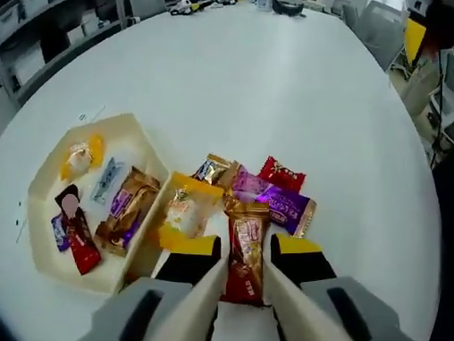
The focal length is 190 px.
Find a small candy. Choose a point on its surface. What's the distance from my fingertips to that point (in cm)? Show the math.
Where the fingertips would meet: pixel (240, 225), depth ≈ 12.4 cm
Small candy: pixel (277, 174), depth ≈ 17.7 cm
Ahead = object depth − fingertip depth = 17.7 − 12.4 = 5.3 cm
Right of the fingertips ≈ 3.4 cm
Down from the fingertips ≈ -2.9 cm
Distance = √(ahead² + right² + down²) = √(5.3² + 3.4² + (-2.9)²) = 6.9 cm
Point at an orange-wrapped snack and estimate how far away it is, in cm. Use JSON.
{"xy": [249, 219], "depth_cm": 14.1}
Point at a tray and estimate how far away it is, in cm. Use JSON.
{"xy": [128, 143], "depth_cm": 19.4}
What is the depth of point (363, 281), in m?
0.117
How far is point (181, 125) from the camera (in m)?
0.228
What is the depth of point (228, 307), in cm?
11.0
